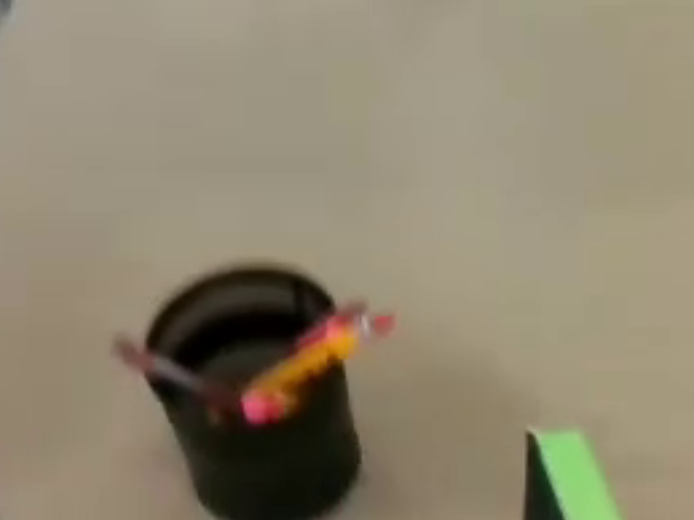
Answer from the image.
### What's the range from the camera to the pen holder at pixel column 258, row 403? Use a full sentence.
The pen holder at pixel column 258, row 403 is at a depth of 13.9 inches.

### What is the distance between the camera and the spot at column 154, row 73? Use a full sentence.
Measured from the camera, the spot at column 154, row 73 is 26.7 inches away.

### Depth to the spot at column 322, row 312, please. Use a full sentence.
The camera is separated from the spot at column 322, row 312 by 16.1 inches.

